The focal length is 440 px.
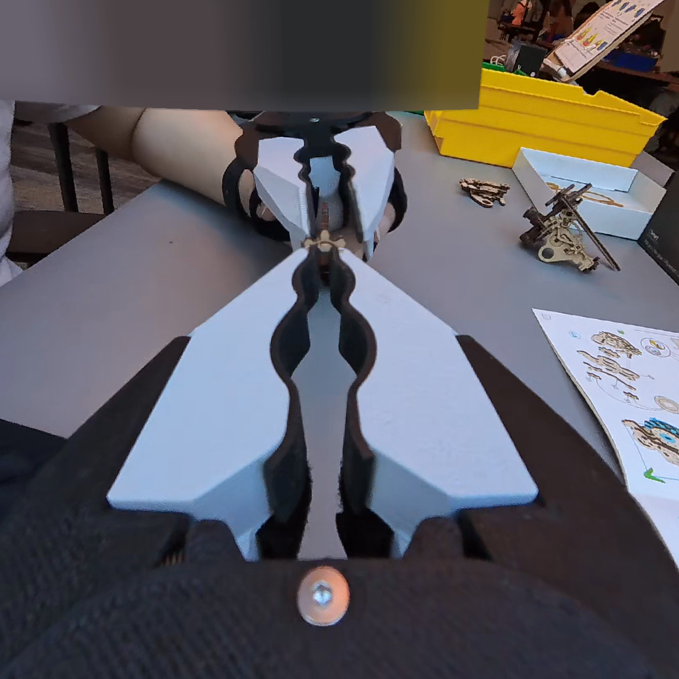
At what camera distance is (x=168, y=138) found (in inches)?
14.31

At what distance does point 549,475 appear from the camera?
0.071 m

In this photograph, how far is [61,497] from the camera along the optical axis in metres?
0.067

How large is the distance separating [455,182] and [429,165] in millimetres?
63

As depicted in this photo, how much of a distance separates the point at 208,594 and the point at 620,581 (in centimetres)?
5.0

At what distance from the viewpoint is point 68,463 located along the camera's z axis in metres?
0.071

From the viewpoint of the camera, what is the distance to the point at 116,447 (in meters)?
0.073

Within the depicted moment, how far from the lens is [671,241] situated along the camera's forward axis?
0.433 metres

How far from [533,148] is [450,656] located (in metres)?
0.686

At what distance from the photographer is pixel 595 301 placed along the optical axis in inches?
14.65

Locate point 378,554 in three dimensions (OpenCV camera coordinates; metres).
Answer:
(0.015, 0.080, 0.185)

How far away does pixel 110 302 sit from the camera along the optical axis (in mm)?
270

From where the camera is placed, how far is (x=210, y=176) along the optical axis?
1.161 feet

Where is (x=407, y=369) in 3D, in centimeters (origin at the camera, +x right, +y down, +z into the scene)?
(1.3, 0.4, 8.8)

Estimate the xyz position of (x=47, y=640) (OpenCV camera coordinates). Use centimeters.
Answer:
(-3.1, 3.1, 5.1)
